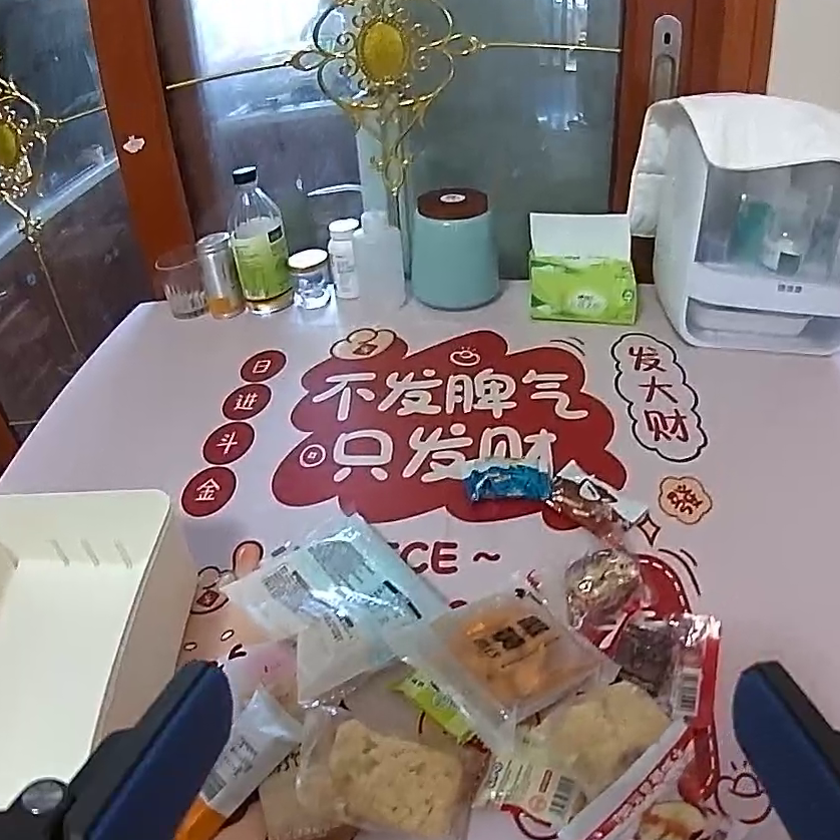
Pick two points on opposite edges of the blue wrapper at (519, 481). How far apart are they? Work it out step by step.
Physical size ≈ 7.5 cm
Opposite edges: (463, 483), (552, 480)
Apparent size = √((552 − 463)² + (483 − 480)²) = 89 px
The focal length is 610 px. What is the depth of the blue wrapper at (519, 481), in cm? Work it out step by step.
Distance from the camera = focal length × physical size / apparent size = 610 × 7.5 / 89 = 51.4 cm
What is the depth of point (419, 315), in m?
0.74
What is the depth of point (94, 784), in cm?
6.7
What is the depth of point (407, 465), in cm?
55.3
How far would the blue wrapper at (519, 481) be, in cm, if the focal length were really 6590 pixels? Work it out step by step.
Distance from the camera = focal length × physical size / apparent size = 6590 × 7.5 / 89 = 555.3 cm
